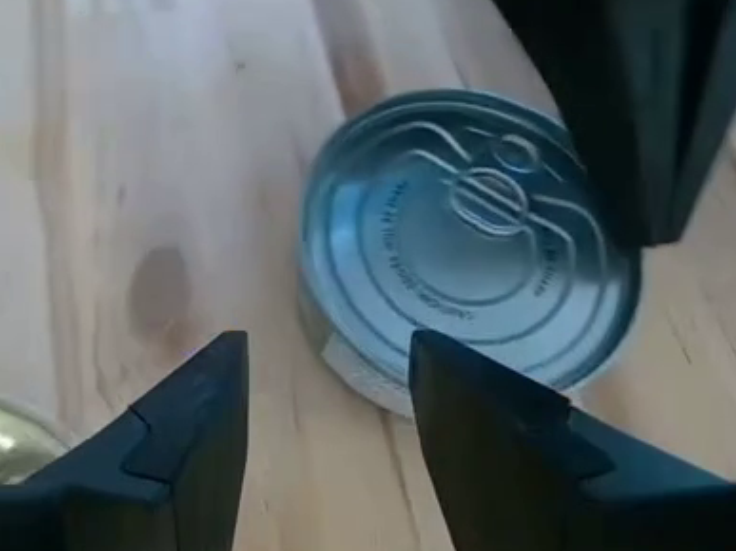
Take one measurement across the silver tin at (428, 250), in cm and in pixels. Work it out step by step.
Physical span ≈ 7.6 cm
Edges: (301, 270), (603, 224)
Span in the image = √((603 − 301)² + (270 − 224)²) = 305 px
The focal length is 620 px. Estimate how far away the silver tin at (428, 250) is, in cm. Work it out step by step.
Depth = focal length × physical span ÷ span in the image = 620 × 7.6 ÷ 305 = 15.4 cm
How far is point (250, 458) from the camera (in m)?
0.155
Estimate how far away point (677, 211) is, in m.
0.148
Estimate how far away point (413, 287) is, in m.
0.146
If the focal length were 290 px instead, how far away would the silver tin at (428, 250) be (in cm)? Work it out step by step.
Depth = focal length × physical span ÷ span in the image = 290 × 7.6 ÷ 305 = 7.2 cm
